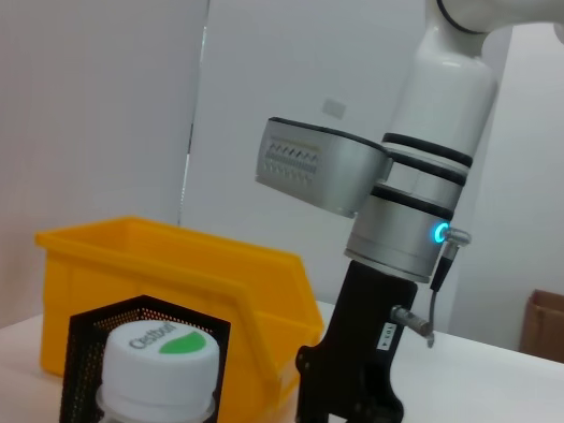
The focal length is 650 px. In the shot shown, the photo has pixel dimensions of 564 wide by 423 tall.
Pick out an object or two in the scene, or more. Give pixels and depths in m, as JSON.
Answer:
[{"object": "bottle cap", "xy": [158, 356], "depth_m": 0.168}]

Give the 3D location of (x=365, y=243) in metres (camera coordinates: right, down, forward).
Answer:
(0.050, 0.019, 0.392)

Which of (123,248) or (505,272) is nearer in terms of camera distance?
(123,248)

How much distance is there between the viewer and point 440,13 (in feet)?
1.309

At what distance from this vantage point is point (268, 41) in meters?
0.911

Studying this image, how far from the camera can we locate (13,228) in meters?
0.626

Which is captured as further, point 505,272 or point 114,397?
point 505,272

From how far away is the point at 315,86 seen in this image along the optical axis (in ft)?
2.958

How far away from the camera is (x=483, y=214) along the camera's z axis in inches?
108.32

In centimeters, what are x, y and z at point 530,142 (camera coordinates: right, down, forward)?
(98.7, -27.6, 266.6)

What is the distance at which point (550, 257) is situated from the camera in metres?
2.706

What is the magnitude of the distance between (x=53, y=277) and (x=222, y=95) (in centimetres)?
48.6

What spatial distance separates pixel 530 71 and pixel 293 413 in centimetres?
240.6

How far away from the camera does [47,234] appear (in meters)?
0.517

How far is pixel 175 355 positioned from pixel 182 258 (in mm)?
457

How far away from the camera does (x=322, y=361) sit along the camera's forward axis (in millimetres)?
407

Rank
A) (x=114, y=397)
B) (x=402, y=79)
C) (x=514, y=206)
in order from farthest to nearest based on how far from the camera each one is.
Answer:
1. (x=514, y=206)
2. (x=402, y=79)
3. (x=114, y=397)

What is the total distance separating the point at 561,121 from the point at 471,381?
2.195 m
